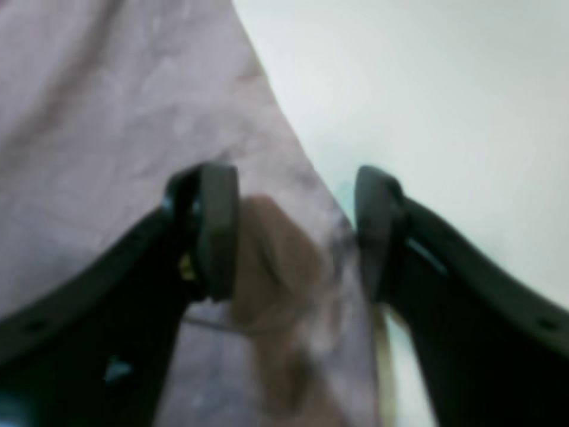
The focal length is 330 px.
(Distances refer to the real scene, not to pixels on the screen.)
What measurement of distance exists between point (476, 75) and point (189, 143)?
0.118m

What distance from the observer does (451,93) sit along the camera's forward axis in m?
0.119

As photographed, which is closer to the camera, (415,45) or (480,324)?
(480,324)

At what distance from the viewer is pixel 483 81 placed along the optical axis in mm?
117

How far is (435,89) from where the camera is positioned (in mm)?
120

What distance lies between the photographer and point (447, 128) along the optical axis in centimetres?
11.8

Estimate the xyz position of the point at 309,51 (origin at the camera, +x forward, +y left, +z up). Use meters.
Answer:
(0.132, -0.010, 0.066)

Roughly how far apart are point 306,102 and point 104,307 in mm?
102

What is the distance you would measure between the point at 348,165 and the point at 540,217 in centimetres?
6.9

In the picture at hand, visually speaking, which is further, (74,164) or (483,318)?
(74,164)

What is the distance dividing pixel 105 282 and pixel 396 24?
0.133 m

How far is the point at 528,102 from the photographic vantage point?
0.114m

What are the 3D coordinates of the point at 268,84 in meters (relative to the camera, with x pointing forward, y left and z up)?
(0.136, 0.007, 0.054)

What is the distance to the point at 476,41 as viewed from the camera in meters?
0.119

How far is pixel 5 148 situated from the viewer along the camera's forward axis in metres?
0.159

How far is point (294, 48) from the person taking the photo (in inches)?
5.27

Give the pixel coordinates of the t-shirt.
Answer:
(63, 118)

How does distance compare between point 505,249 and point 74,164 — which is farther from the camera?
point 74,164
